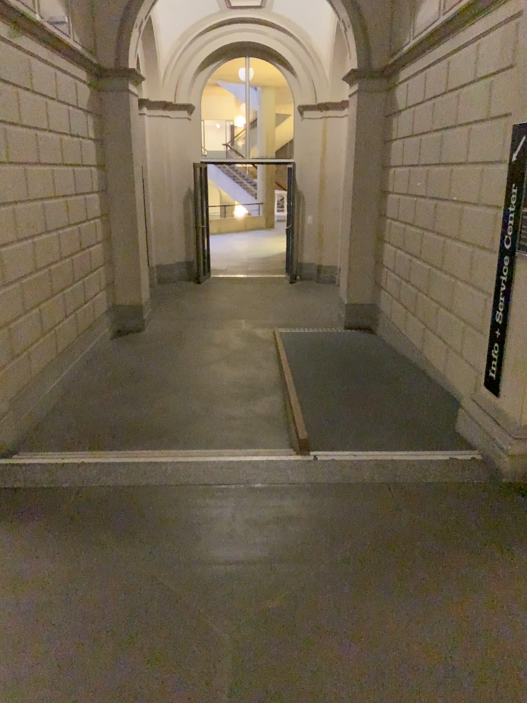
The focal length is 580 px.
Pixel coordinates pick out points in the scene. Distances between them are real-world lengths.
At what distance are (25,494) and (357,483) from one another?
1.72m

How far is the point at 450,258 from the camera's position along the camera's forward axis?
4.59 metres

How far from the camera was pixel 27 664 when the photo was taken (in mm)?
1952

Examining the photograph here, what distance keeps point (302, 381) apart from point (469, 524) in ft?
7.59

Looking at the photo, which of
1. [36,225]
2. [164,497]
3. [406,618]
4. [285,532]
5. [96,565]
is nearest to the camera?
[406,618]

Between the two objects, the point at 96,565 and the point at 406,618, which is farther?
the point at 96,565

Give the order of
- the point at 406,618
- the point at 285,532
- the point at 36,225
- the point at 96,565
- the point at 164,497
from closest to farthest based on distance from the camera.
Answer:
the point at 406,618 < the point at 96,565 < the point at 285,532 < the point at 164,497 < the point at 36,225

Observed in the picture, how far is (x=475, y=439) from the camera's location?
3.51 m

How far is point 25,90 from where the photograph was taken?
4395 millimetres

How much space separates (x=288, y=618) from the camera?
2.15m

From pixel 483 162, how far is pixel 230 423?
8.78 feet

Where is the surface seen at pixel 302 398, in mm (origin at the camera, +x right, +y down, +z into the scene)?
(299, 411, 4418)

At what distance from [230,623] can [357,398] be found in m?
2.59

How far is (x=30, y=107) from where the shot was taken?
4488mm

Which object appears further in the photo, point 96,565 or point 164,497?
point 164,497

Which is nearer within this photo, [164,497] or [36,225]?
[164,497]

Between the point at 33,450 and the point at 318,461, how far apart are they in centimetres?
207

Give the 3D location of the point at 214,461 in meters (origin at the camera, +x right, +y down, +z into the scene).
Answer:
(-0.27, 0.66, 3.30)

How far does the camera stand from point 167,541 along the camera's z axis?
2598mm

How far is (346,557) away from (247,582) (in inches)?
17.6

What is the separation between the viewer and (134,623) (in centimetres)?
212

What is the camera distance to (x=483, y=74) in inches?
155

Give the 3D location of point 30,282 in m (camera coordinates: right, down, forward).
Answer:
(-1.82, -0.48, 4.58)
